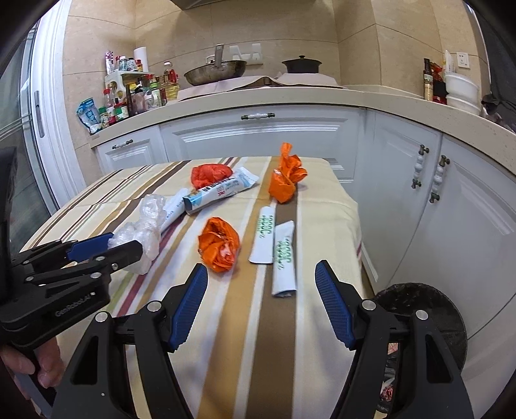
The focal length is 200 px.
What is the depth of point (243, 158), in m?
0.471
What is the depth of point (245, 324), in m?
0.139
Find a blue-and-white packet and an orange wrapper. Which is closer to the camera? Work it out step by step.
Blue-and-white packet: pixel (219, 190), depth ≈ 27.9 cm
Orange wrapper: pixel (219, 243), depth ≈ 18.2 cm
Compare the depths: 18.2 < 27.9
Answer: orange wrapper
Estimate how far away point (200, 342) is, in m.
0.126
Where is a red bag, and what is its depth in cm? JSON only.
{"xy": [208, 174], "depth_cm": 31.7}
